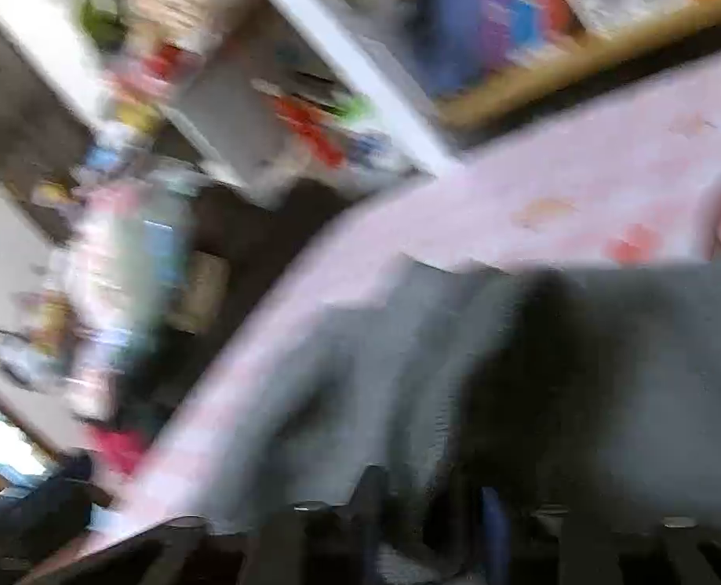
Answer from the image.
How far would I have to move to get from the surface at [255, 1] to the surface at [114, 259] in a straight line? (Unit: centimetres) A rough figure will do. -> roughly 36 centimetres
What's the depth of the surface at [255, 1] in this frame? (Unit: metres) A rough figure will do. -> 0.66 metres or so.
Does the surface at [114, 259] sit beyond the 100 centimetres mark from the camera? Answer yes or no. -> No.
